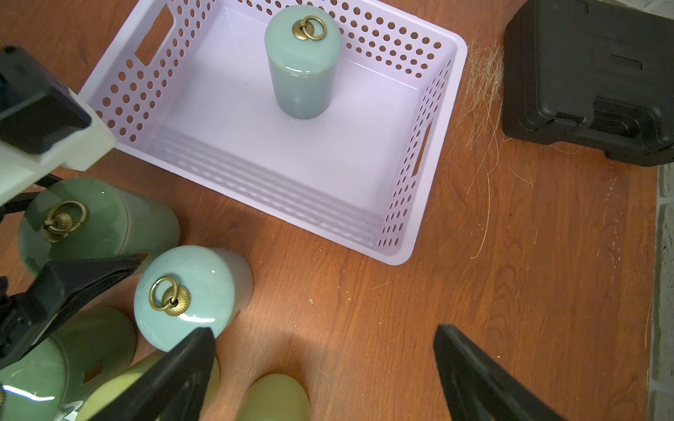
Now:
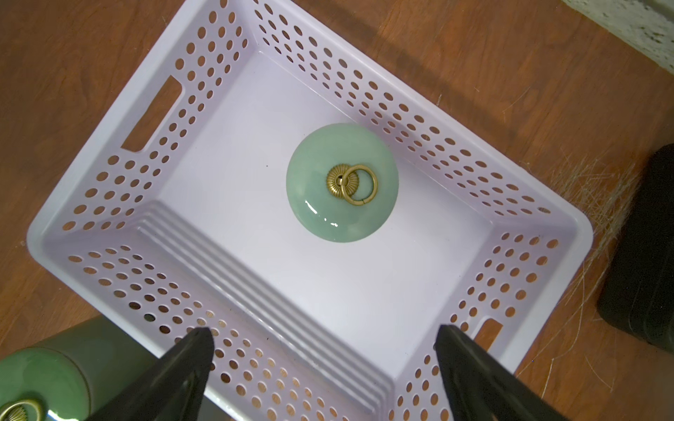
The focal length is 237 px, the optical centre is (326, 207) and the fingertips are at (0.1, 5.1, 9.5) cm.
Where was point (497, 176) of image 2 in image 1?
[404, 31]
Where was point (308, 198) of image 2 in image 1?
[284, 45]
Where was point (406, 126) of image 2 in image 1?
[339, 20]
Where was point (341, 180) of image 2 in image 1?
[302, 28]
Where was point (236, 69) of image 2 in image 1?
[209, 18]
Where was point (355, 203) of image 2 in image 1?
[314, 39]
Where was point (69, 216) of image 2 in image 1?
[99, 104]
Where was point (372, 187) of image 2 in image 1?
[323, 28]
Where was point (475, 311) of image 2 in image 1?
[416, 143]
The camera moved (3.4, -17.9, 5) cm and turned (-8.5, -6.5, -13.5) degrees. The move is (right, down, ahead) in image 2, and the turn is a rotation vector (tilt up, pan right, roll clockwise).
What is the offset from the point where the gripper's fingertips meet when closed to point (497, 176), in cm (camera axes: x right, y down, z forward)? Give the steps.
Match in image 1: (404, 31)
Lens distortion: small, but non-square pixels can throw off triangulation
Estimated depth: about 18.4 cm
Right of the camera: about 13.4 cm
Down from the camera: about -2.2 cm
Offset = (right, down, depth) - fingertips = (13.4, -2.2, 18.4) - (0.1, 5.1, 9.5) = (13.3, -7.3, 8.9) cm
Would closing now pinch that exact spot? no
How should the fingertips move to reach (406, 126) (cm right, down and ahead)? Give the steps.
Match in image 1: (339, 20)
Lens distortion: small, but non-square pixels can throw off triangulation
Estimated depth: about 20.3 cm
Right of the camera: about 6.9 cm
Down from the camera: about -6.5 cm
Offset = (right, down, depth) - fingertips = (6.9, -6.5, 20.3) - (0.1, 5.1, 9.5) = (6.8, -11.6, 10.8) cm
Would closing now pinch that exact spot? no
